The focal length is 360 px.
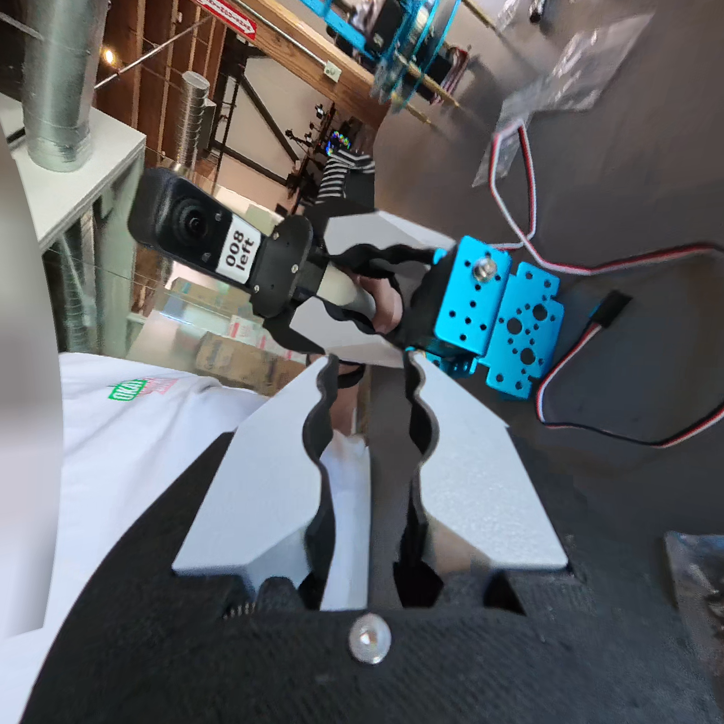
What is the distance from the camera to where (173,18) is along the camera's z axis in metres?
4.744

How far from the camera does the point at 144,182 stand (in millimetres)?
207

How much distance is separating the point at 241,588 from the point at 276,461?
2.8 cm

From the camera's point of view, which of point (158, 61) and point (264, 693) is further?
point (158, 61)

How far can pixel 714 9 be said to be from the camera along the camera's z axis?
0.508 ft

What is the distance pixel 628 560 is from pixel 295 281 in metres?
0.220

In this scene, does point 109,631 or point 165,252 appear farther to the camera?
point 165,252

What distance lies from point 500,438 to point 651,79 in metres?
0.197

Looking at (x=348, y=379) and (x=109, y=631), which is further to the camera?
(x=348, y=379)

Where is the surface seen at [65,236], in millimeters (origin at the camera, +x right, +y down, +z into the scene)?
(-2562, -1068, 3331)

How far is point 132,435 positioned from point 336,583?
0.567 feet

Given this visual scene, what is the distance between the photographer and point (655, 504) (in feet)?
0.349

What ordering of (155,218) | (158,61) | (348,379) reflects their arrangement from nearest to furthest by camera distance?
(155,218)
(348,379)
(158,61)

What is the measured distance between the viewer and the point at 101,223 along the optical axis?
3801 millimetres

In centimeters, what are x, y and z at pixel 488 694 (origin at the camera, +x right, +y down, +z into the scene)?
(1.6, 4.1, 4.1)

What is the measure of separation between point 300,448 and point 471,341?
0.087 m

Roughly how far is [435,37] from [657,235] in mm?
327

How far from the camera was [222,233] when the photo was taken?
240mm

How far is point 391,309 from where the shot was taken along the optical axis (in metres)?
0.294

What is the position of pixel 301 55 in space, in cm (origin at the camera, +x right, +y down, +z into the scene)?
(-46.7, -239.9, 306.1)

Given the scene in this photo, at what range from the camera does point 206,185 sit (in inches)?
200.89

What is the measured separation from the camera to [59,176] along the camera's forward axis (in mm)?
2915

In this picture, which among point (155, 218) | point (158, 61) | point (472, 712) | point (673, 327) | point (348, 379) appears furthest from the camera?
point (158, 61)
